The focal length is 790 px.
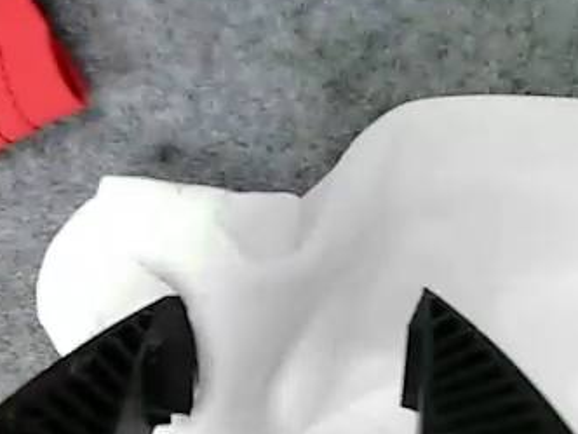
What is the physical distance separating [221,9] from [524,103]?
63mm

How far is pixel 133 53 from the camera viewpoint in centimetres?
15.8

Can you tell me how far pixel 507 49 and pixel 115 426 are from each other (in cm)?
10.9

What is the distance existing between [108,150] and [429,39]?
0.231 ft

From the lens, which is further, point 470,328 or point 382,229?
point 382,229

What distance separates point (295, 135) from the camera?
0.17m

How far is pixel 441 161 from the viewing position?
16.1cm

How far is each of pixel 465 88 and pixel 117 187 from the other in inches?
2.97

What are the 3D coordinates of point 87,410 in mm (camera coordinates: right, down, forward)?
(-26, 25, 102)

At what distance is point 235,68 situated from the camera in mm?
161

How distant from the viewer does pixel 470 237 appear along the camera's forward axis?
16.5 cm

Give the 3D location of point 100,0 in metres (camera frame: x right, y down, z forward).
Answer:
(-0.037, -0.043, 0.152)

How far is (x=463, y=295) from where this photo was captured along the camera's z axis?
167 millimetres

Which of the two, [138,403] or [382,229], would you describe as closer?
[138,403]

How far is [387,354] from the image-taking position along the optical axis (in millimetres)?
168

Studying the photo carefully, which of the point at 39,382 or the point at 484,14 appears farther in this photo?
the point at 484,14

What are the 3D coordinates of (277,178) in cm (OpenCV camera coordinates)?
(-0.2, -0.8, 17.3)

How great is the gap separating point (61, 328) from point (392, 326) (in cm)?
7.1

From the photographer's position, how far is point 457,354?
0.12m

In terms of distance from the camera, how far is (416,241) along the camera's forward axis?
0.538 feet
